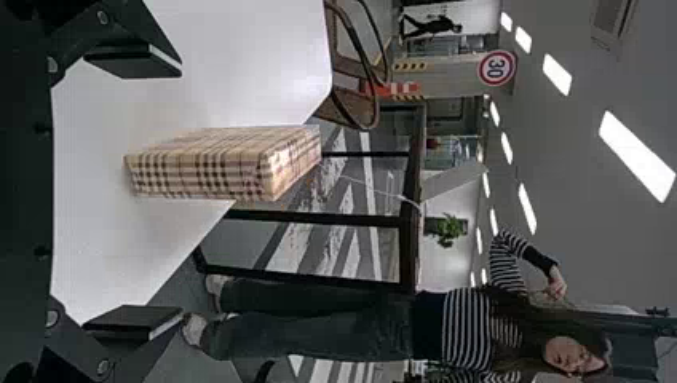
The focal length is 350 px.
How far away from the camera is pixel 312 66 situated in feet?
1.905

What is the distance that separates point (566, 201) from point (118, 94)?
531.3 centimetres

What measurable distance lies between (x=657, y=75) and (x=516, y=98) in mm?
4650

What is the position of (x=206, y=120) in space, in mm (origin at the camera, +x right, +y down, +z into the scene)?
(-123, -62, 310)

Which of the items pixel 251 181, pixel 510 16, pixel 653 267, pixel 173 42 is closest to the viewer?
pixel 251 181

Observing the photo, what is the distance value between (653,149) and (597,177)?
1006 millimetres

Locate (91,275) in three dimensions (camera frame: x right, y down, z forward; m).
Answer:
(-0.153, 0.052, 0.208)

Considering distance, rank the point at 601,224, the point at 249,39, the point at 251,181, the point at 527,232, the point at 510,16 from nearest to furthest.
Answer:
the point at 251,181 < the point at 249,39 < the point at 601,224 < the point at 527,232 < the point at 510,16

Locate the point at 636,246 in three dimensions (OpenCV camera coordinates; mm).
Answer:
(2565, 498, 3017)

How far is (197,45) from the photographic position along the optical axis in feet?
0.983

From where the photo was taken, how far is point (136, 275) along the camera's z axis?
0.240 m

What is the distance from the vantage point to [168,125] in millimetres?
266

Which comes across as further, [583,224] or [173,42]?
[583,224]

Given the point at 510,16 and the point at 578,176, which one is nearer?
the point at 578,176

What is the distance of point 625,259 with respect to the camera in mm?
3188

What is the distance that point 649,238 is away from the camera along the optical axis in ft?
9.351

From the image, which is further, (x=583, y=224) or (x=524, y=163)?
(x=524, y=163)

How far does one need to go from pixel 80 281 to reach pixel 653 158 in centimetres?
362.4

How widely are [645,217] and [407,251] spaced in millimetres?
2860

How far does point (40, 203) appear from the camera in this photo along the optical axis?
8.7cm

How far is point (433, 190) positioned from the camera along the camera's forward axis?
1.329 m

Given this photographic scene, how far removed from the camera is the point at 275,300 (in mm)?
1534

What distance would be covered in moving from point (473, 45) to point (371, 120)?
9.477m
